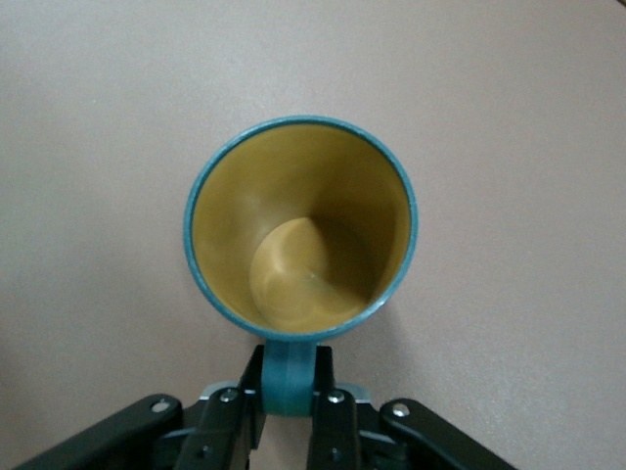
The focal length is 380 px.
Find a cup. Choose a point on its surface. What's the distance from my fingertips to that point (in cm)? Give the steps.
Where the fingertips would meet: pixel (292, 382), depth ≈ 16.4 cm
Cup: pixel (300, 229), depth ≈ 21.7 cm
Ahead = object depth - fingertip depth = 21.7 - 16.4 = 5.3 cm
Right of the fingertips ≈ 0.2 cm
Down from the fingertips ≈ -6.8 cm
Total distance = √(ahead² + right² + down²) = √(5.3² + 0.2² + (-6.8)²) = 8.6 cm
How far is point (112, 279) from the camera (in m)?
0.231
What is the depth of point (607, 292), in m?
0.211
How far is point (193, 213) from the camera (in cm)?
13.3
